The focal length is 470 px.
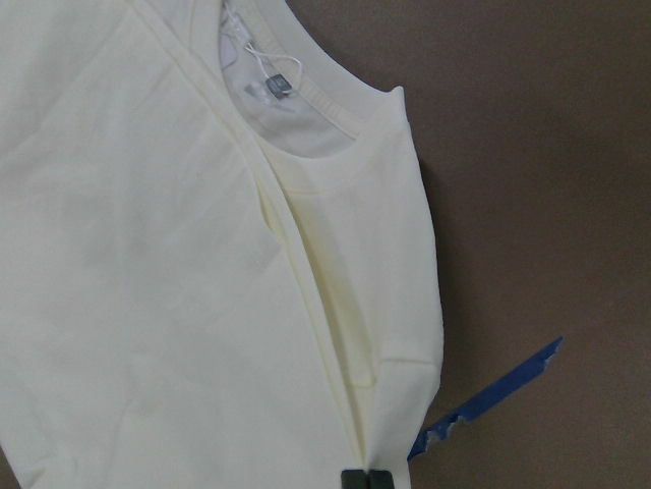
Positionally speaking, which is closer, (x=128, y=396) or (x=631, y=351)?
(x=631, y=351)

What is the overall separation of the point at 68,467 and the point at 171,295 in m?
0.160

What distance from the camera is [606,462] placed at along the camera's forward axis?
0.808ft

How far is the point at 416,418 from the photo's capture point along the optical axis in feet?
0.582

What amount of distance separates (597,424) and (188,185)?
0.910ft

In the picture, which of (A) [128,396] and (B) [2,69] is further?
(B) [2,69]

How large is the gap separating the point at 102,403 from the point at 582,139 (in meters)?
0.359

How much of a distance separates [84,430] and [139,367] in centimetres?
7.2

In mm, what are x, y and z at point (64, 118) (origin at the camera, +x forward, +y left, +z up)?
(355, 198, 94)

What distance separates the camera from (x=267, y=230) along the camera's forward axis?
28.4 centimetres

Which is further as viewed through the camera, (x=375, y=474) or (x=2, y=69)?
(x=2, y=69)

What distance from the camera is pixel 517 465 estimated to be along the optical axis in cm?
25.9

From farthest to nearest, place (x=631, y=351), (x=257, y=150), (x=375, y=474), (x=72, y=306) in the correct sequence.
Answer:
(x=72, y=306) → (x=257, y=150) → (x=631, y=351) → (x=375, y=474)

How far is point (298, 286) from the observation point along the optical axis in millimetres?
273

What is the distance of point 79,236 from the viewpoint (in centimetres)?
35.1

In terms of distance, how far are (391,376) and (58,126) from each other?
319 millimetres

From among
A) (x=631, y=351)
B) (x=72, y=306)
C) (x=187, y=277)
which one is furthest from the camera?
(x=72, y=306)

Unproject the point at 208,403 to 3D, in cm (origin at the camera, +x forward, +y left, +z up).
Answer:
(30.8, 7.8, -10.5)

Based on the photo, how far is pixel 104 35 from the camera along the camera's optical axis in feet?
1.114

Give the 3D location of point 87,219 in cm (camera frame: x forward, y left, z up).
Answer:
(34.8, 17.7, 1.7)

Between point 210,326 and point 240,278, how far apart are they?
4.0cm

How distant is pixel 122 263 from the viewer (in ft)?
1.108

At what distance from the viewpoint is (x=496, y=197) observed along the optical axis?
259 millimetres
